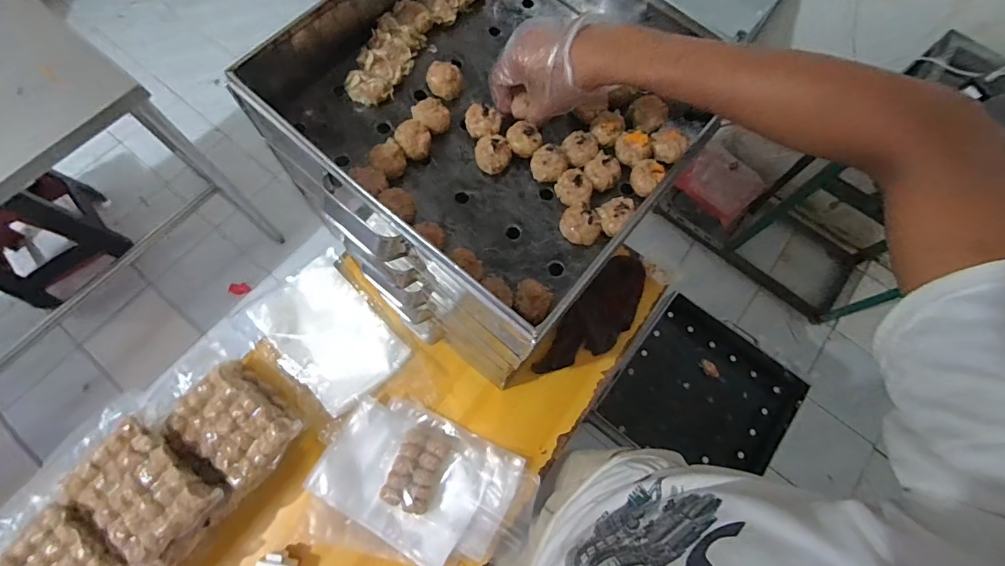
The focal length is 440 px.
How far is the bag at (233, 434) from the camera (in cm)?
74.0
